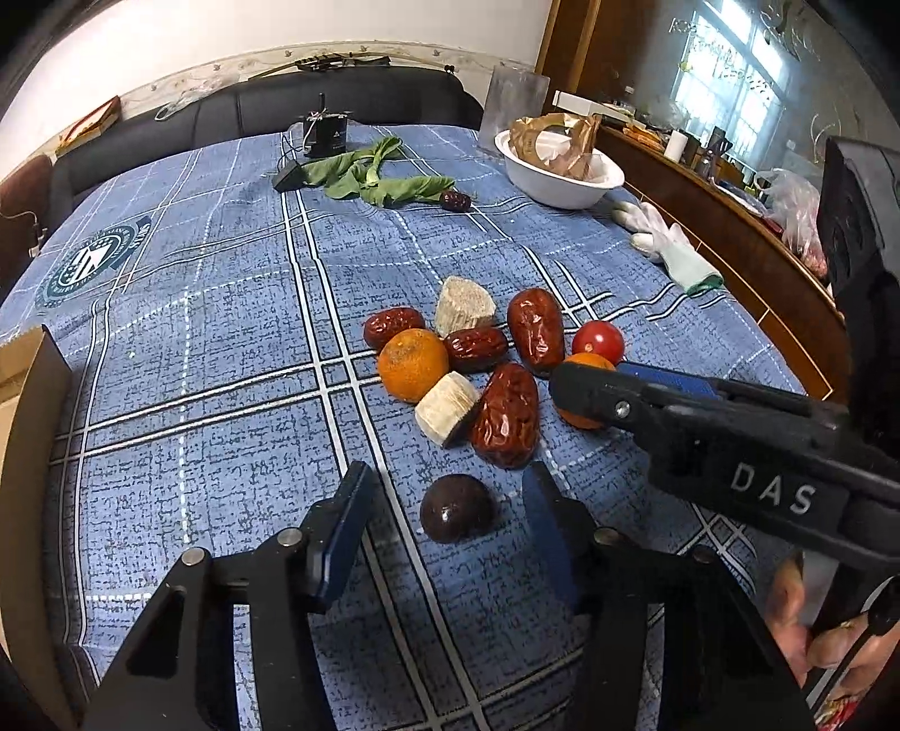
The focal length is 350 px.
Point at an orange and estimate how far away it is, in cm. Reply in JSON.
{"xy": [414, 361], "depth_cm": 13.4}
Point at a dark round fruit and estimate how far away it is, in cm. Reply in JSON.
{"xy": [457, 509], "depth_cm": 10.6}
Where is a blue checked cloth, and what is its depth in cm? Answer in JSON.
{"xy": [204, 305], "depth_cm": 16.0}
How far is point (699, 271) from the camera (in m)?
0.26
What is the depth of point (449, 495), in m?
0.11
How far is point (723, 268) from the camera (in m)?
0.49
